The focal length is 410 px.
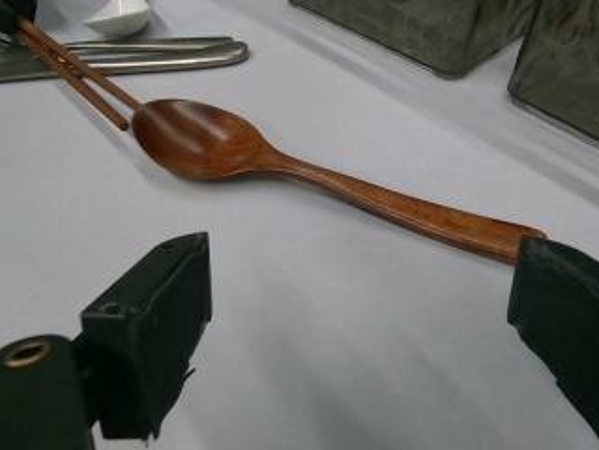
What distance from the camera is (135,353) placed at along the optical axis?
61 mm

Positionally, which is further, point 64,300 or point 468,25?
point 468,25

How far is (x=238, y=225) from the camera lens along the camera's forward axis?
17.0 centimetres

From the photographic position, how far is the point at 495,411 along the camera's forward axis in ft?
0.377

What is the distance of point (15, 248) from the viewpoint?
0.178 m

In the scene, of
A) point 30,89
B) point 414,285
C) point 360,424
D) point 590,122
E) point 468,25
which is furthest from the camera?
point 30,89

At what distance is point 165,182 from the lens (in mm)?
191

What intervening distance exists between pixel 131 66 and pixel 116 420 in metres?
0.234

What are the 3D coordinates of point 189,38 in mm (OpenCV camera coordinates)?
(-69, -119, 262)

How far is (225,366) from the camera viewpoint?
13.4cm

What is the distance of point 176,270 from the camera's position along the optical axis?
0.247 feet

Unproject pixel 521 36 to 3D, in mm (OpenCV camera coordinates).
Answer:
(128, -109, 227)

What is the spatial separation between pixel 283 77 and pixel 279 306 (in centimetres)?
14.2

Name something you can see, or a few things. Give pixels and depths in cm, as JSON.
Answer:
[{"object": "wooden spoon", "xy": [298, 169], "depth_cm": 17.1}]

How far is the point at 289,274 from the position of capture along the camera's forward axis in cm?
15.3

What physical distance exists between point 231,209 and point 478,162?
0.110 m

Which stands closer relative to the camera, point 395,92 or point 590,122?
point 590,122

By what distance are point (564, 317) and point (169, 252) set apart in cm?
7.8
